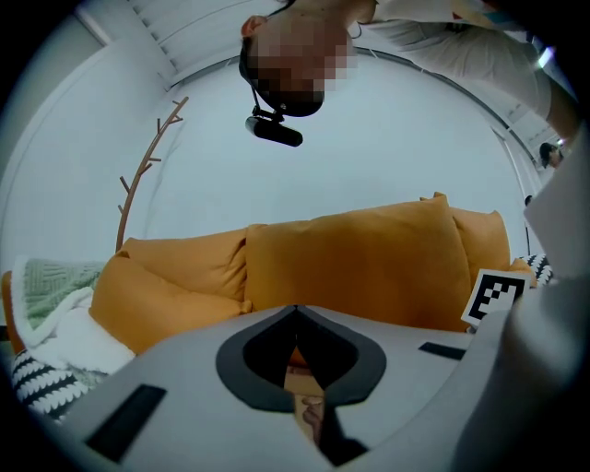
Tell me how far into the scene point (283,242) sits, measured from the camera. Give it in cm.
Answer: 27.0 cm
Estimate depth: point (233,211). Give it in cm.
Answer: 56.6 cm
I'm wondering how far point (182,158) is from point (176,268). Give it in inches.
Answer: 31.5 in
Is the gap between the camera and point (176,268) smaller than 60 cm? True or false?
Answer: true
